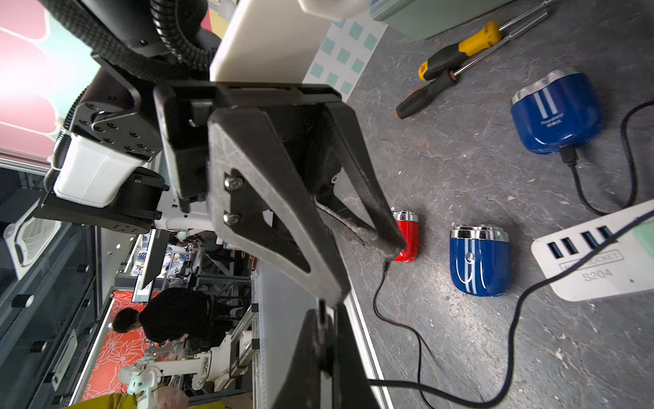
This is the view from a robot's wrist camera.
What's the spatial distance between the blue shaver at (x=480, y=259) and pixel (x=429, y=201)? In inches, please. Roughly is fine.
Around 5 in.
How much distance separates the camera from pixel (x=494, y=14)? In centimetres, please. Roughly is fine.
Close to 31 cm.
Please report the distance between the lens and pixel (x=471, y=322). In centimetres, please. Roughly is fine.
Depth: 26 cm.
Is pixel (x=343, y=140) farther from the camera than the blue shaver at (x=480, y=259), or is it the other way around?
My answer is the blue shaver at (x=480, y=259).
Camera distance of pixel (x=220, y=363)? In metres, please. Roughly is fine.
0.96 m or so.
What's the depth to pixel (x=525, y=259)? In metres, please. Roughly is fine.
0.23 m.
